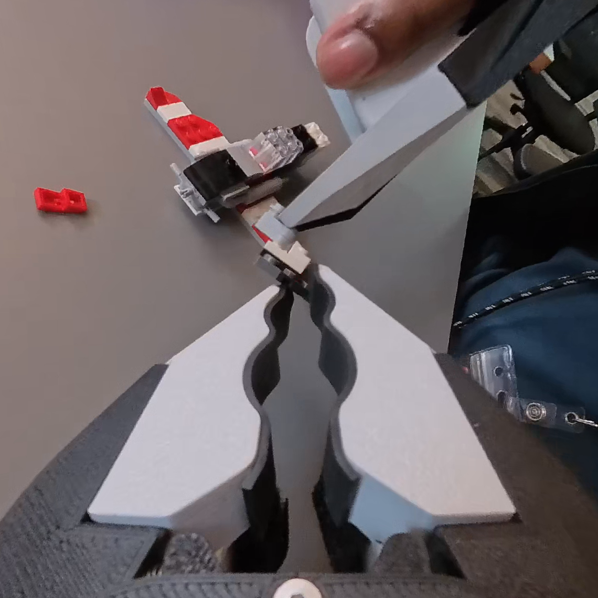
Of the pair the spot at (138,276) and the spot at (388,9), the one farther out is the spot at (138,276).
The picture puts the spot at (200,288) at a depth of 184 mm.
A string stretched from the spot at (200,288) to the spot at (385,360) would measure 110 mm.
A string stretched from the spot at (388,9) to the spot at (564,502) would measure 116 mm.
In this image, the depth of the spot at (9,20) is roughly 192 mm.
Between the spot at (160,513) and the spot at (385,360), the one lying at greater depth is the spot at (385,360).
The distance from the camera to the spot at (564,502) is 64 mm.
